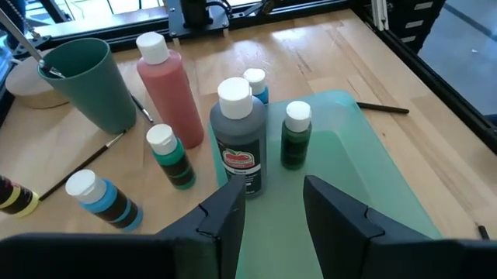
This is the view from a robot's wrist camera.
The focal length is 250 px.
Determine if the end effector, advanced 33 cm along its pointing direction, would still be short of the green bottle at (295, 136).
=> No
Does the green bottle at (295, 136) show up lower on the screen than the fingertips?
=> No
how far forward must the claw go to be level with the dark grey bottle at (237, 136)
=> 10.3 cm
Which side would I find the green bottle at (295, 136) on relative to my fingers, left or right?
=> Right
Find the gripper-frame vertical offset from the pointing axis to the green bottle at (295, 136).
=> Down 3.4 cm
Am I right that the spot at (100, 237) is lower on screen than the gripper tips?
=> Yes
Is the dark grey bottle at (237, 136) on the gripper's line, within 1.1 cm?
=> No
